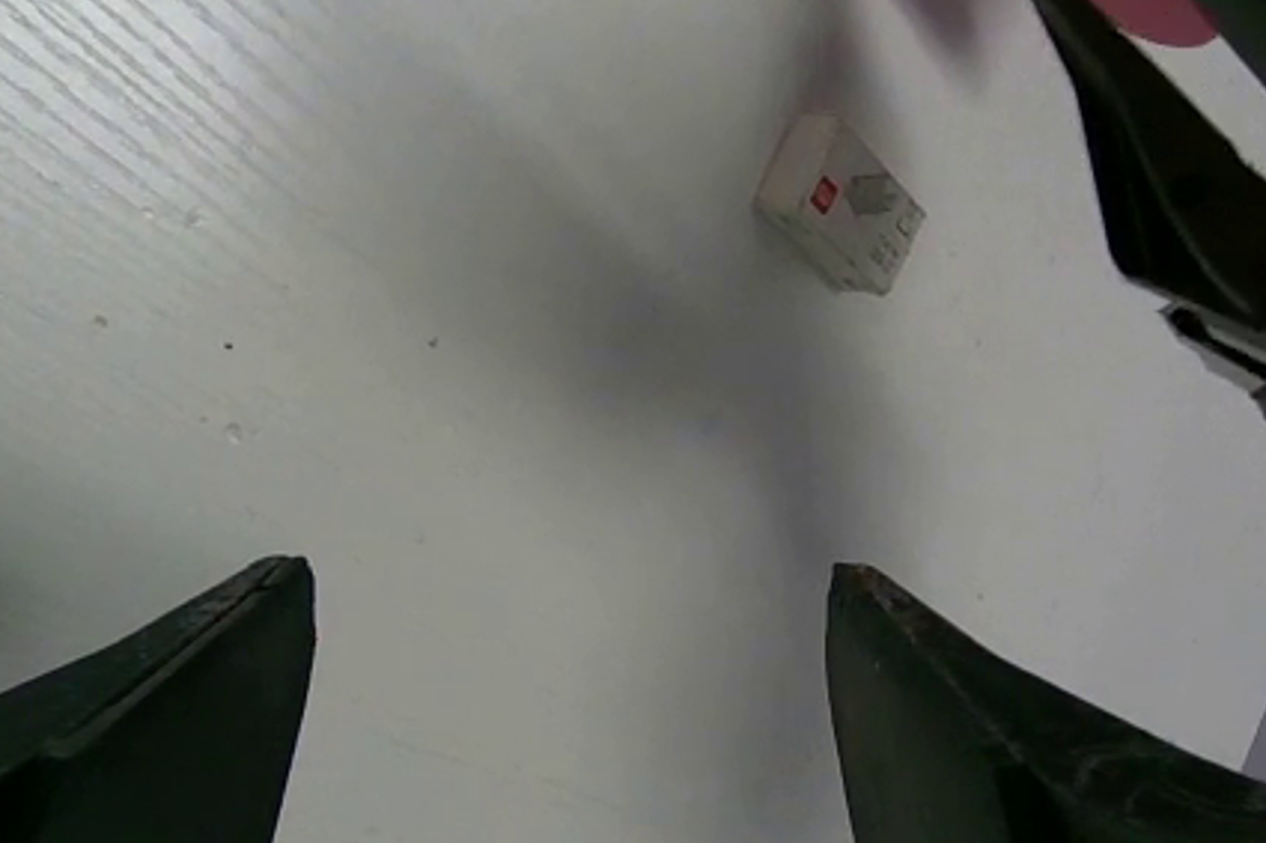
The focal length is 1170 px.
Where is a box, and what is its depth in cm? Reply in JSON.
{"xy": [829, 198], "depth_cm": 31.9}
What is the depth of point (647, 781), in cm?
35.1
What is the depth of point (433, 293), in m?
0.26
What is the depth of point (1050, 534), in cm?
49.6
